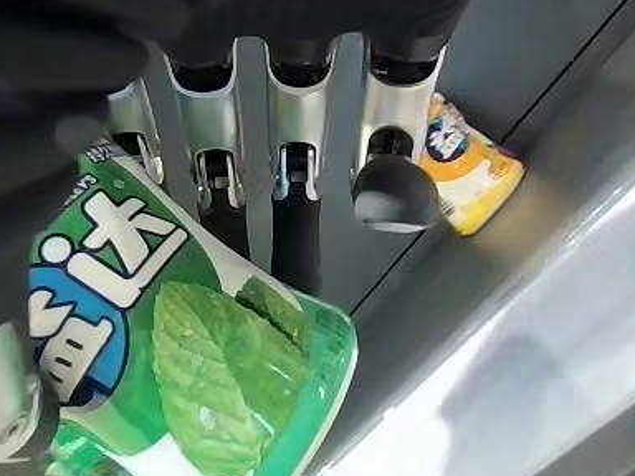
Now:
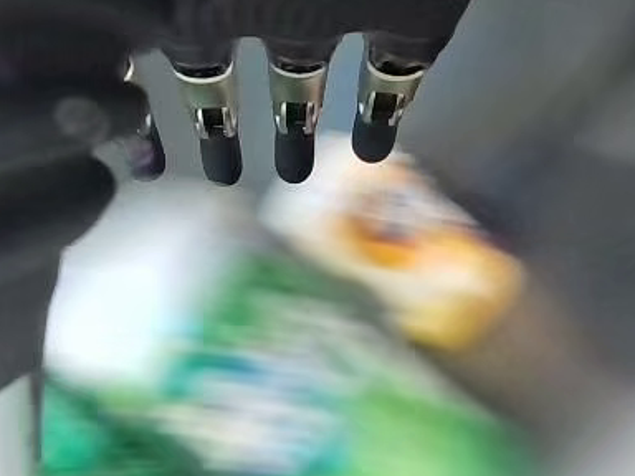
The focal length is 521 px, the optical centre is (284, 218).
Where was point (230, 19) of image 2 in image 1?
on the gripper
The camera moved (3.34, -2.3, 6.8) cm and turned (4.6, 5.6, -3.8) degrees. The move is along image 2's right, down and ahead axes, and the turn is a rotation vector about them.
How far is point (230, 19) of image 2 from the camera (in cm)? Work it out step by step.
In image 1: it moves with the camera, so can't triangulate
Depth by eye: about 7.5 cm
